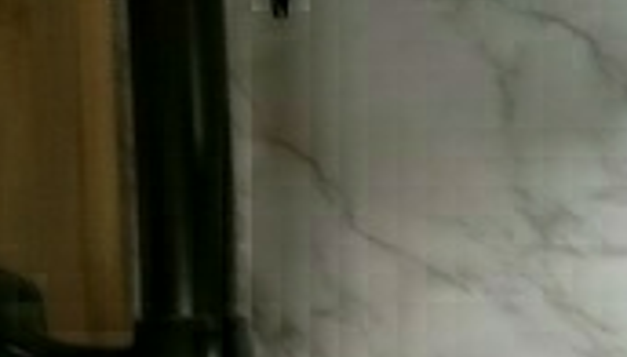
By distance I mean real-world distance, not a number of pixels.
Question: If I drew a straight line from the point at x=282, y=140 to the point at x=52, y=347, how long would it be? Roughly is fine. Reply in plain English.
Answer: Looks like 11 cm.

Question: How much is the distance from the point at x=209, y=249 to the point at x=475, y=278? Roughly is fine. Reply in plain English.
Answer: Close to 10 cm.

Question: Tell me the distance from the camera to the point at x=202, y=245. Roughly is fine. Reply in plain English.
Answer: Around 24 cm.

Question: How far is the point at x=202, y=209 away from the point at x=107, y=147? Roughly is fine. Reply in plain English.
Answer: It comes to 10 cm.

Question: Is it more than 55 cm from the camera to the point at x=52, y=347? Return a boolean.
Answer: false

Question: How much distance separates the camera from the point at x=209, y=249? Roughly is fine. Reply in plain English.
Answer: About 24 cm.

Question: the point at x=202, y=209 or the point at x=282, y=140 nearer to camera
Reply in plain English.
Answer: The point at x=202, y=209, by the look of it.

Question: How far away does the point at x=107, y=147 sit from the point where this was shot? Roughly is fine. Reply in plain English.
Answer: Roughly 33 cm.

